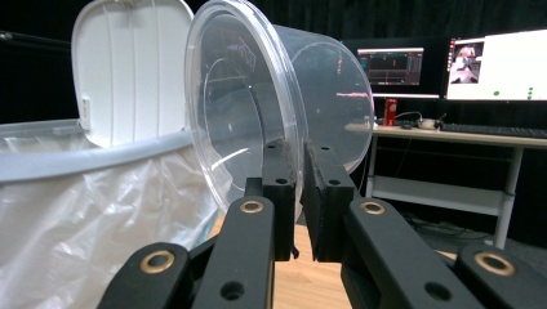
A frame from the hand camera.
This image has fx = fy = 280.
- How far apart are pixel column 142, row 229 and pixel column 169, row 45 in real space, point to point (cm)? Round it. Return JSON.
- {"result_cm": 16}
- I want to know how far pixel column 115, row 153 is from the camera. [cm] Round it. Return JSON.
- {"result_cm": 17}
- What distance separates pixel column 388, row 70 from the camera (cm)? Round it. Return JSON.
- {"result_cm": 170}
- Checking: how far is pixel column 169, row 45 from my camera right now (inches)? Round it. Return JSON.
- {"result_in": 10}
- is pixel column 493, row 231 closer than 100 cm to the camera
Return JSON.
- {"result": false}
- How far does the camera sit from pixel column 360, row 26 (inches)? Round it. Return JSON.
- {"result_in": 75}
